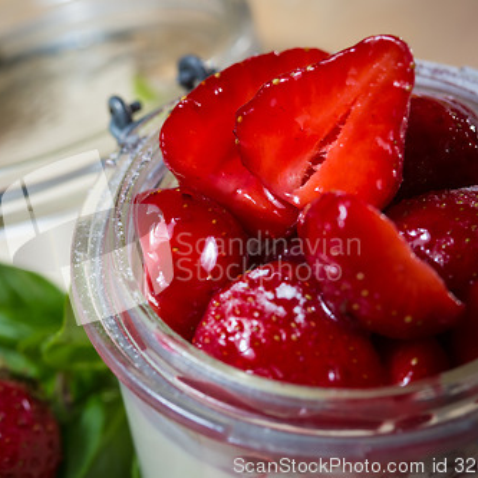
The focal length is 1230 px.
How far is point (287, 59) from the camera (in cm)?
22.2
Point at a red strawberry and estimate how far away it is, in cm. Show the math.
Position in the image: (217, 145)
Opposite edges: (226, 205), (233, 65)
Apparent size = √((233 − 226)² + (205 − 65)²) = 140 px
True size ≈ 2.5 cm
Depth = focal length × true size ÷ apparent size = 1230 × 2.5 ÷ 140 = 22.0 cm
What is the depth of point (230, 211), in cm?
22.2
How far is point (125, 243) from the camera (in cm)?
22.2
